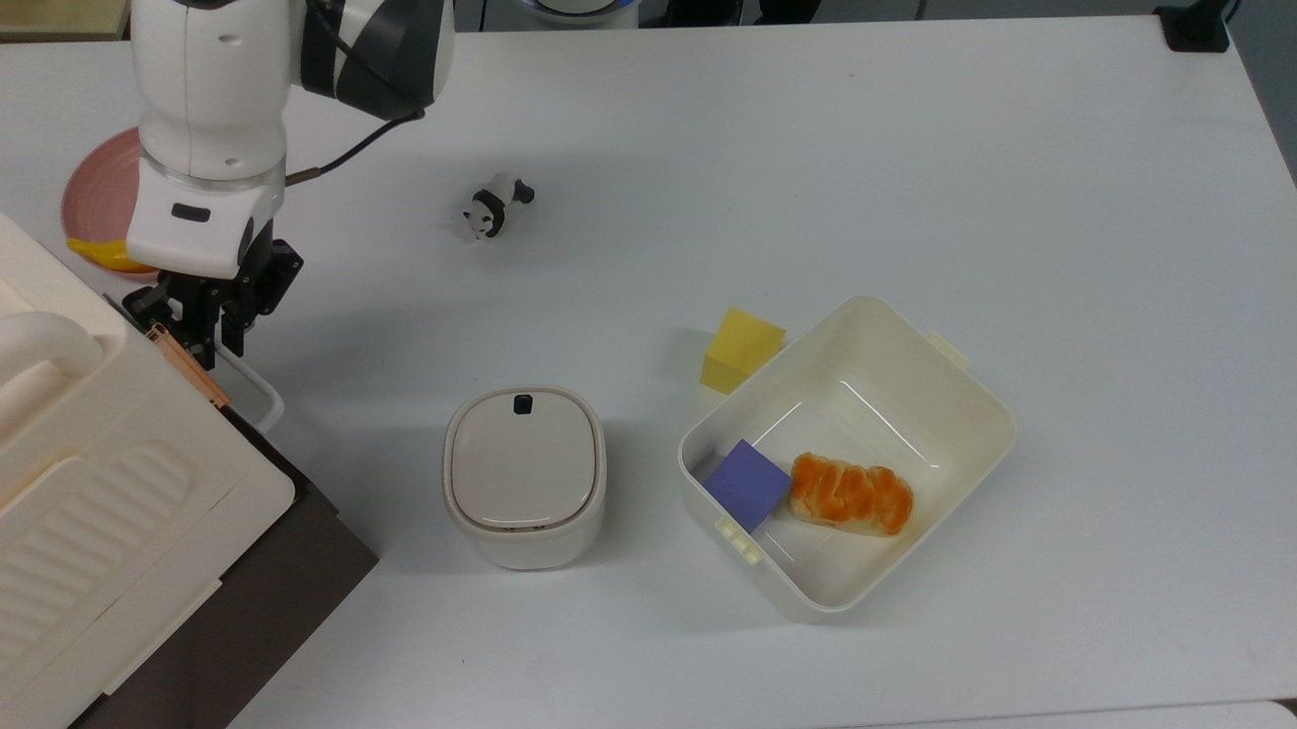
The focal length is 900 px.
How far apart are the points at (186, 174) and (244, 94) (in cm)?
7.3
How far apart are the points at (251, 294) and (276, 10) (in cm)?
26.1
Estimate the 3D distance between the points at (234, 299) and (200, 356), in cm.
6.1
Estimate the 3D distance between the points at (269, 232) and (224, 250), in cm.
8.4
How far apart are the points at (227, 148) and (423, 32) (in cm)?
14.3
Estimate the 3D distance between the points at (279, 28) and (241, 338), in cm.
31.0
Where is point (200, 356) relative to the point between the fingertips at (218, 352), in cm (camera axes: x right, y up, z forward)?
-0.3, -0.4, -2.5
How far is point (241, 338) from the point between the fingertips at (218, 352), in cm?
2.8
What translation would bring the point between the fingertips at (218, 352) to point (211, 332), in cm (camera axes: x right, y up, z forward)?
1.6, 1.5, -4.6
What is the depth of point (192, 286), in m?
0.66
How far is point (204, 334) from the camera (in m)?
0.70
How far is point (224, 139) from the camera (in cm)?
54.4
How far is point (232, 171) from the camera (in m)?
0.56
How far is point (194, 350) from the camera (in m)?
0.72
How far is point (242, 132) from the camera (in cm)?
54.5
